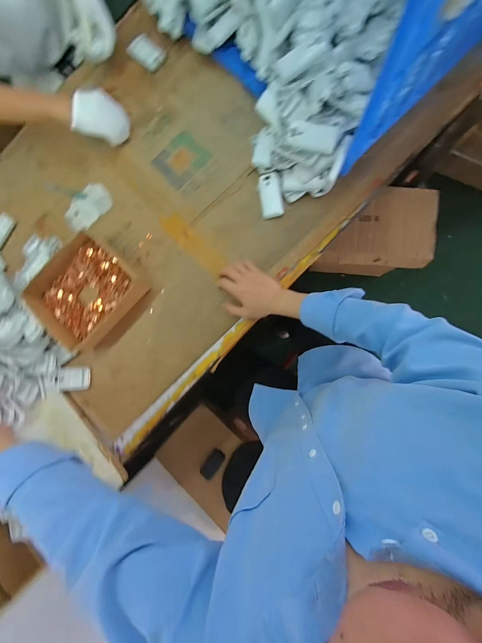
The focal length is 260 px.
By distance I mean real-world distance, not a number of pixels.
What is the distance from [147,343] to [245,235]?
0.332 m

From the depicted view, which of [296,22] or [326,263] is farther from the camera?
[326,263]

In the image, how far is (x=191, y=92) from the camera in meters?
0.613

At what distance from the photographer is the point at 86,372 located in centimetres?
60.6

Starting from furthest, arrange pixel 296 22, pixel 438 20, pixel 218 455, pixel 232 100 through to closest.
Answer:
pixel 218 455 → pixel 232 100 → pixel 296 22 → pixel 438 20

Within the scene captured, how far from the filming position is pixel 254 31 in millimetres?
540

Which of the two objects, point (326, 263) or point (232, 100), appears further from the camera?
point (326, 263)

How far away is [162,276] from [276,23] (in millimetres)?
535

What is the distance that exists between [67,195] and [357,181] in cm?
68.7

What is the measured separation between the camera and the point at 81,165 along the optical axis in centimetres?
63.5

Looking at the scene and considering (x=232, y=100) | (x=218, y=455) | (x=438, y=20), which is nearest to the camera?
(x=438, y=20)

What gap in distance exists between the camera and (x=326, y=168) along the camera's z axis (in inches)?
20.84

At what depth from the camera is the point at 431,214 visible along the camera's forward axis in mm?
938

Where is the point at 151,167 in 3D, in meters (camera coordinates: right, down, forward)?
(-0.209, -0.360, 0.612)

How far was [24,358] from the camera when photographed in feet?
1.915

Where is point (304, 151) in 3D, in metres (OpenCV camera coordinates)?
(0.126, -0.339, 0.521)

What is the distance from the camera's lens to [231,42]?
0.573m

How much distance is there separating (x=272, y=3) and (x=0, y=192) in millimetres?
741

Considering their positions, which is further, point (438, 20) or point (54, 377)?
point (54, 377)

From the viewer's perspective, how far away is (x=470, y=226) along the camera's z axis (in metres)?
1.665

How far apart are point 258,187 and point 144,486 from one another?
91.6 cm

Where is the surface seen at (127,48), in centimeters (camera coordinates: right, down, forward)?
(-27.7, -66.8, 64.0)

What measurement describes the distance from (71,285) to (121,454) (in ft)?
1.333
